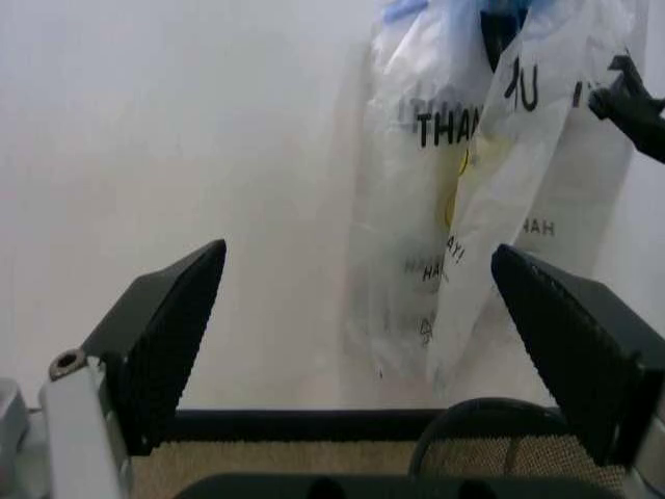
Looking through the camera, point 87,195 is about forty-five centimetres away.
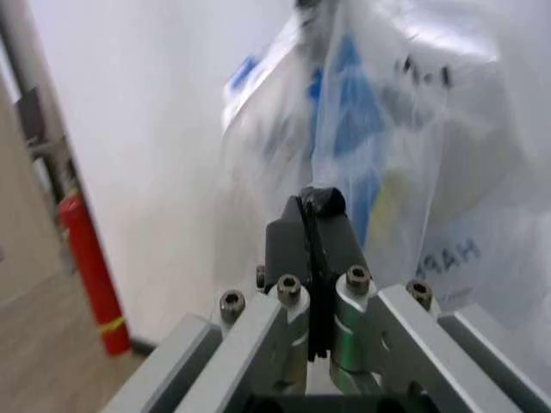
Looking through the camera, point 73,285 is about one hundred sixty-two centimetres away.
